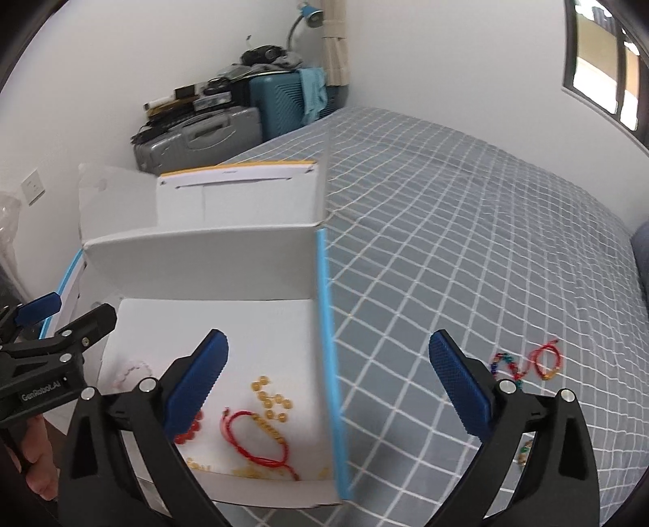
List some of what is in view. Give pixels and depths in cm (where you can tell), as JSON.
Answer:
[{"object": "multicoloured bead bracelet", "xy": [505, 365]}, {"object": "thin red cord bracelet", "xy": [548, 361]}, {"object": "grey checked bed", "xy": [467, 243], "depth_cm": 43.4}]

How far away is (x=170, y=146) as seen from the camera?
56.1 centimetres

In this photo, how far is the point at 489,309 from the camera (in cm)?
31.8

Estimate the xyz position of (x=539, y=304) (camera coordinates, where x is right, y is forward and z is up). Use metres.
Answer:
(0.370, 0.323, -0.072)

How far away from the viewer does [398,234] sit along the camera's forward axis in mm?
440

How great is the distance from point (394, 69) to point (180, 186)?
1003 millimetres

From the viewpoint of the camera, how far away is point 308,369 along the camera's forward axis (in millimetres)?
255

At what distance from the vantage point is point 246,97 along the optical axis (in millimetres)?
765

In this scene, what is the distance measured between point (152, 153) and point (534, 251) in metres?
1.017

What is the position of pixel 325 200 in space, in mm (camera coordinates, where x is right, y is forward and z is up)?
(-5, 239, 62)

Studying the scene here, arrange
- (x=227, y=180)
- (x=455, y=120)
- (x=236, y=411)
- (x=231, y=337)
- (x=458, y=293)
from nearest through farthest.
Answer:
1. (x=236, y=411)
2. (x=231, y=337)
3. (x=458, y=293)
4. (x=227, y=180)
5. (x=455, y=120)

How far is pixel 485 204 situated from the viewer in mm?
553

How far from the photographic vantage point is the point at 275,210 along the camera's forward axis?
448 mm

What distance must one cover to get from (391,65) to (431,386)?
3.896 ft

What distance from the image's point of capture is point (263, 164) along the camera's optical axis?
1.426 ft

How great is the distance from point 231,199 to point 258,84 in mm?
618

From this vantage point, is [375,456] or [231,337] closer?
[375,456]

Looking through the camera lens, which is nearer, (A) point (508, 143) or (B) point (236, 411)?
(B) point (236, 411)
